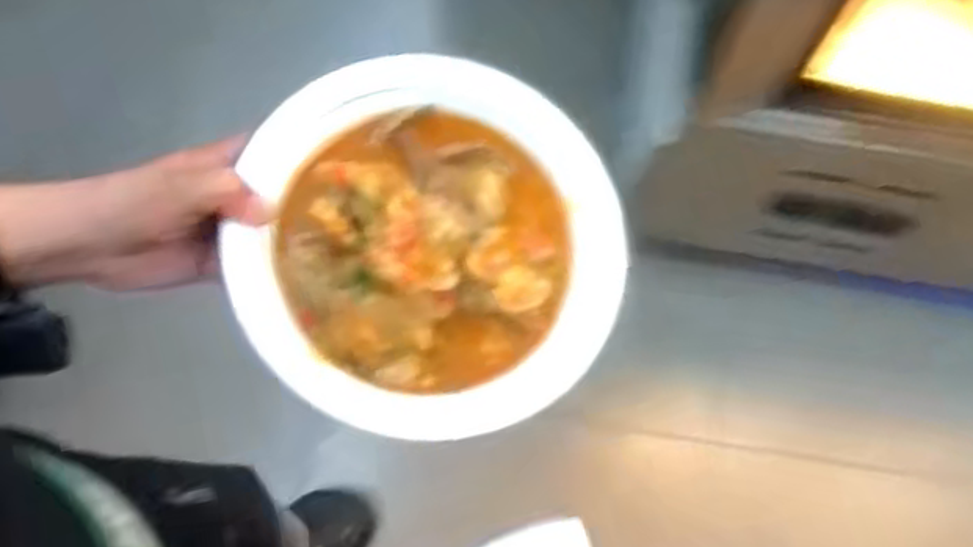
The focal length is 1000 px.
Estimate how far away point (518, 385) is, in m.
0.491
